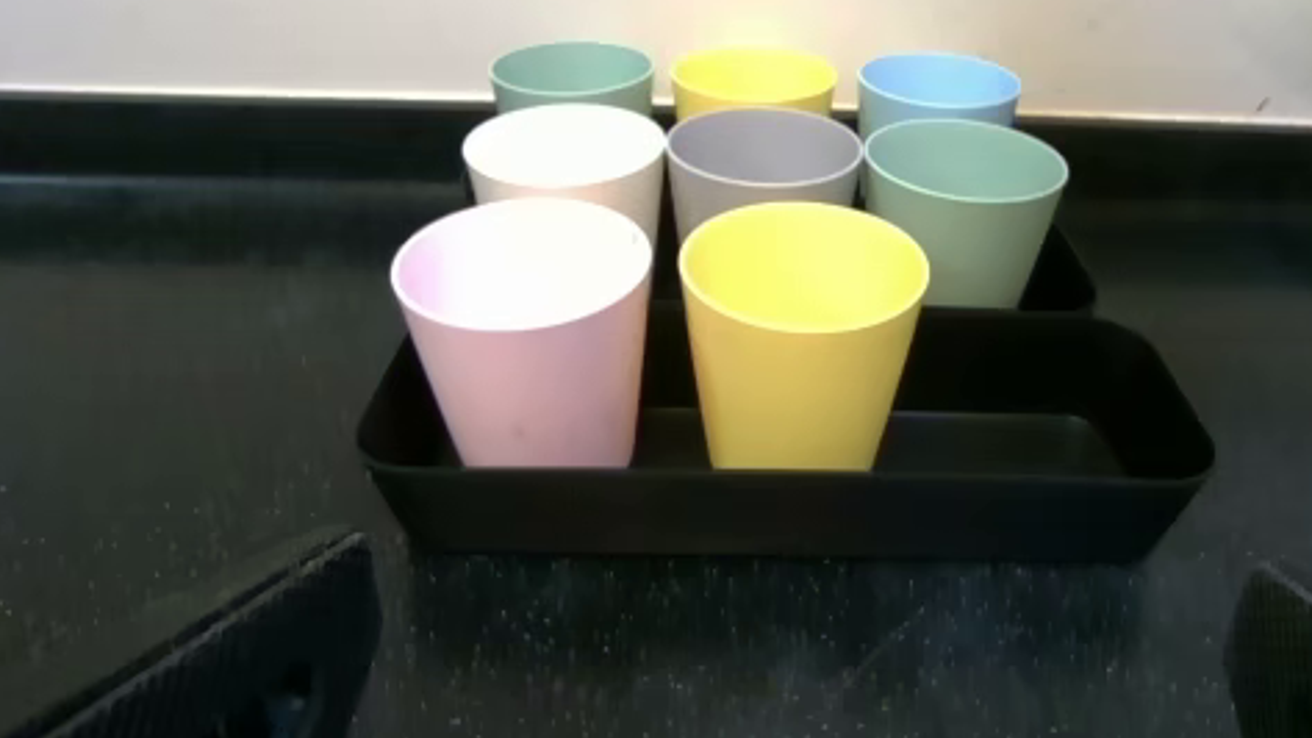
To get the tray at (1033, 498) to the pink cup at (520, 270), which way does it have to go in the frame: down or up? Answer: up
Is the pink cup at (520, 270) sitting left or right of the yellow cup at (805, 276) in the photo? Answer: left
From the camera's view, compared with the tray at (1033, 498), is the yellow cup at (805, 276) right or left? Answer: left
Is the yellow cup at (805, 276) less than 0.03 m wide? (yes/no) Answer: no
